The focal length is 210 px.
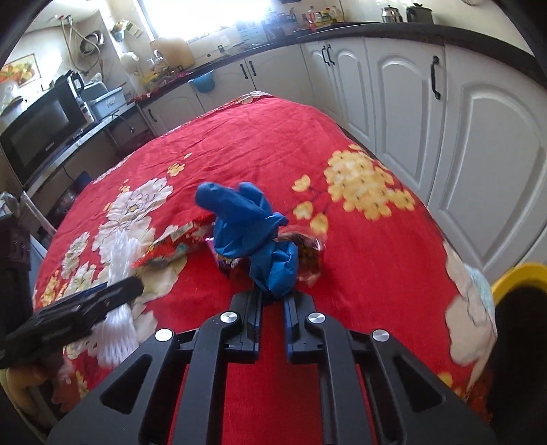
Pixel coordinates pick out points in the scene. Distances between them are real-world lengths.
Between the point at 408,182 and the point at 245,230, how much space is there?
0.848 metres

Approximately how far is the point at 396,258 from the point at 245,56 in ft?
5.166

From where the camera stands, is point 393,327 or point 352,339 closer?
point 352,339

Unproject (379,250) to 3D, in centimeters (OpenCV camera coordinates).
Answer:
(7.0, 1.6, 12.3)

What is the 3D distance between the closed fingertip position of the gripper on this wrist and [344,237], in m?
0.058

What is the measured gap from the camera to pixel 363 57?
58.4cm

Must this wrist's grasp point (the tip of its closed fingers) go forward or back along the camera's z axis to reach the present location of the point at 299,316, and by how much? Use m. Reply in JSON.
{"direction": "back", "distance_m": 0.045}

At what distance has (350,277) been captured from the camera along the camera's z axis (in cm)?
12.3

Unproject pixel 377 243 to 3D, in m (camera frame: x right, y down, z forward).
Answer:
(0.070, 0.012, 0.126)

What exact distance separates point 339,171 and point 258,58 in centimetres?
147.7

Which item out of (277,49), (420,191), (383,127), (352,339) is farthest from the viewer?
(277,49)

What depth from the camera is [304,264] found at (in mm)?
133

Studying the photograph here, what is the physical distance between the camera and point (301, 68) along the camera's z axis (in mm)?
1207

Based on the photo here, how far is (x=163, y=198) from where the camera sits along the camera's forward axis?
0.260 metres

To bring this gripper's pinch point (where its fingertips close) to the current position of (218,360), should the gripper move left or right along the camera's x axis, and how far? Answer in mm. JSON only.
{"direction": "left", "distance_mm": 18}

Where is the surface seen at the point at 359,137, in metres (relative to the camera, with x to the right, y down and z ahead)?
(0.484, -0.484, 1.024)

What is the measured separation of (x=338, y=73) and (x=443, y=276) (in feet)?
3.831

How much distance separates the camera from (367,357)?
0.206ft

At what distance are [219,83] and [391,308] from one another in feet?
5.196

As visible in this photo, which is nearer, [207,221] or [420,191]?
[207,221]

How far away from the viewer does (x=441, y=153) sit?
447 millimetres

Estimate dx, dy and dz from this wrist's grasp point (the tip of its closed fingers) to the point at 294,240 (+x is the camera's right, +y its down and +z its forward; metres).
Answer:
(0.013, -0.027, 0.003)

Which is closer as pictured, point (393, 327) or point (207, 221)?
point (393, 327)

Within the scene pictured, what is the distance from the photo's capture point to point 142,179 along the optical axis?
343mm

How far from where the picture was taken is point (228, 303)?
0.452ft

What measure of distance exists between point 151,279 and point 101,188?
508 millimetres

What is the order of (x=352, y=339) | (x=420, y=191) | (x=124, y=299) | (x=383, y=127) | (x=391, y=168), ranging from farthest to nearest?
1. (x=391, y=168)
2. (x=383, y=127)
3. (x=420, y=191)
4. (x=124, y=299)
5. (x=352, y=339)
